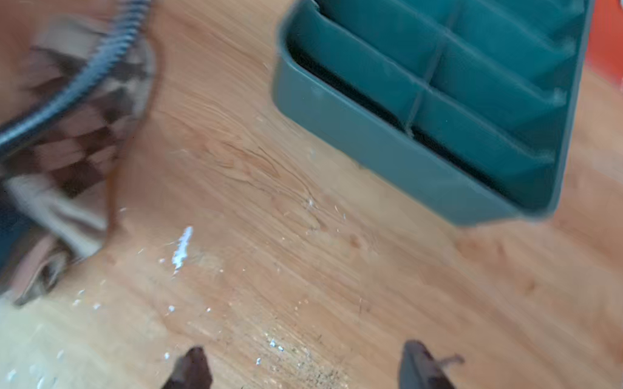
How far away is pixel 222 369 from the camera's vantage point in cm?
29.4

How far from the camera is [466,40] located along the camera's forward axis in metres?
0.388

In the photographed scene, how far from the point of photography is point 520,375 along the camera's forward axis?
13.88 inches

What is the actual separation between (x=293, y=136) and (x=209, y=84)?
0.083m

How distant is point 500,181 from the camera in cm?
36.7

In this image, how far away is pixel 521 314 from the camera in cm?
36.7

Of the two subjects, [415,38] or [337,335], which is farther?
[415,38]

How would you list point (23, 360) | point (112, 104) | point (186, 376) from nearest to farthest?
point (186, 376) < point (23, 360) < point (112, 104)

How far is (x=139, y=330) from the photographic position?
0.285 m

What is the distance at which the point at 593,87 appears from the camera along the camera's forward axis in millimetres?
472

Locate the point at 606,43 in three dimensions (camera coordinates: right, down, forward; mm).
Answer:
(360, -173, 481)

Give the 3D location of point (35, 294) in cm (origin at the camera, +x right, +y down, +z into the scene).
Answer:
(-17.5, 5.8, 26.9)

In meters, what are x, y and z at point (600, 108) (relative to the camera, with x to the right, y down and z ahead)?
(0.332, -0.094, 0.464)

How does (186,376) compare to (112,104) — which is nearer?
(186,376)

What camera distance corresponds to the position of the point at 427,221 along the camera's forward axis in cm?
36.5

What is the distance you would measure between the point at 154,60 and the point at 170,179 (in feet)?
0.325

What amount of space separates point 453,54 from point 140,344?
0.320 metres

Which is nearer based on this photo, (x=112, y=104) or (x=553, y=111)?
(x=112, y=104)

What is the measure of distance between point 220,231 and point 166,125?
9.1 cm

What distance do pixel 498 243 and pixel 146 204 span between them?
301mm

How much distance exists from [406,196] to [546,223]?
14.6 centimetres

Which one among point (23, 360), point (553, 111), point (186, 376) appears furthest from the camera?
point (553, 111)

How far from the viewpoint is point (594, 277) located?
1.305 ft
